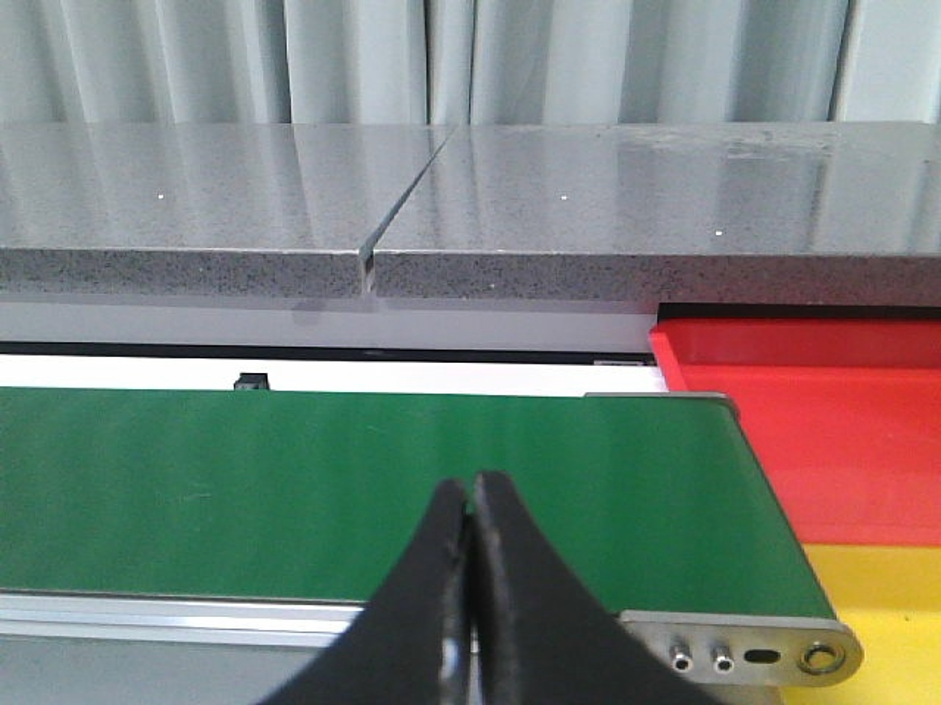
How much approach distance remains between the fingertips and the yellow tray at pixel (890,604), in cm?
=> 17.9 cm
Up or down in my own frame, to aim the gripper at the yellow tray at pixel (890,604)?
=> down
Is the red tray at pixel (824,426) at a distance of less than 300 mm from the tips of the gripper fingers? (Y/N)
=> N
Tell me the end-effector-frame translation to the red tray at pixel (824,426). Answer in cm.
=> right: 23.4 cm, then down: 15.7 cm, then forward: 33.9 cm
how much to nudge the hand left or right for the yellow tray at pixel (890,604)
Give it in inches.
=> right: 7.6 in
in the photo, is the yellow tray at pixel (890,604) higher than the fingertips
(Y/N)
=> N
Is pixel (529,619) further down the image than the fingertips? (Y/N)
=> Y
